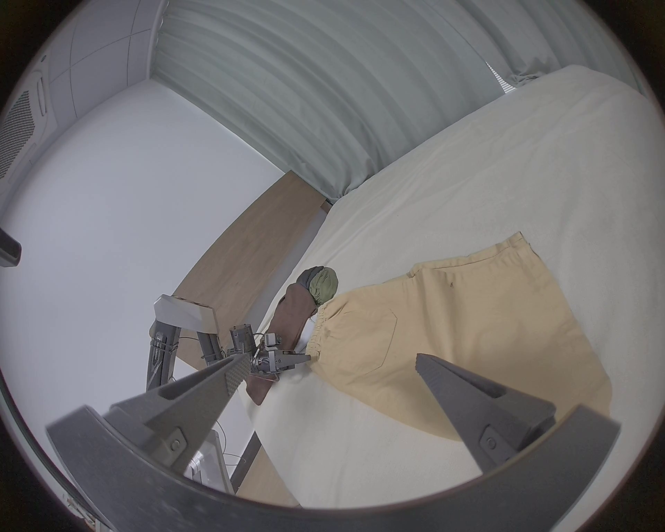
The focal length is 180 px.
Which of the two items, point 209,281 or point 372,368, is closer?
point 372,368

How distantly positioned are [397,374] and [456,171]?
1.810ft

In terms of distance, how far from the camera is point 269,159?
131.4 centimetres

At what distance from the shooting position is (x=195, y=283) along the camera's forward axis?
82.5cm

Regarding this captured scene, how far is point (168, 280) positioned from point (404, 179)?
1.29 m

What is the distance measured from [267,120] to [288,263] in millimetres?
1076

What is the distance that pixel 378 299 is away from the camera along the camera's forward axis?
0.34 metres

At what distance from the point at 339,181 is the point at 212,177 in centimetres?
94.2

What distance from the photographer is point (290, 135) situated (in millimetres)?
1125

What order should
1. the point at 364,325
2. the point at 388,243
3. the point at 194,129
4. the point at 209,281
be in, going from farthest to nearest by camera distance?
the point at 194,129 > the point at 209,281 > the point at 388,243 > the point at 364,325

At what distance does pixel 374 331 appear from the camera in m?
0.30

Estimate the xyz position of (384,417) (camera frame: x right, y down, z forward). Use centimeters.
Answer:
(7.7, 21.5, 20.4)

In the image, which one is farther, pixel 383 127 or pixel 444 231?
pixel 383 127

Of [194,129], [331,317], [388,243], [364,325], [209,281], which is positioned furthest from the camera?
[194,129]

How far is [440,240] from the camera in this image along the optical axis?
0.34 m

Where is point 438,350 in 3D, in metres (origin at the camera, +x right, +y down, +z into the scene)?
(0.142, 0.111, 0.203)

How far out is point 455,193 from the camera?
37.7 centimetres

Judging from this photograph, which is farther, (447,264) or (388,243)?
(388,243)

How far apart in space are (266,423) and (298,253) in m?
0.99

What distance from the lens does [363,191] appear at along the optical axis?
106.8 centimetres

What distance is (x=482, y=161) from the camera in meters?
0.35

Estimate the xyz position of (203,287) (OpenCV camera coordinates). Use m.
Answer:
(-0.695, 0.110, 0.843)

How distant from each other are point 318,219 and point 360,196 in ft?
1.48
